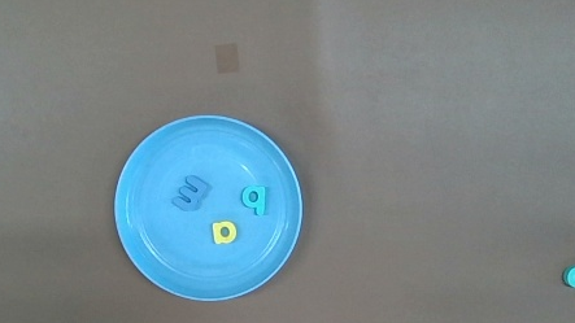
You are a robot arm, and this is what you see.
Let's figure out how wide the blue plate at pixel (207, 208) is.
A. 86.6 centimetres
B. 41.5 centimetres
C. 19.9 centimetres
C. 19.9 centimetres
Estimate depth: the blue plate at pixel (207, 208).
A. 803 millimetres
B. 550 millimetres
B. 550 millimetres
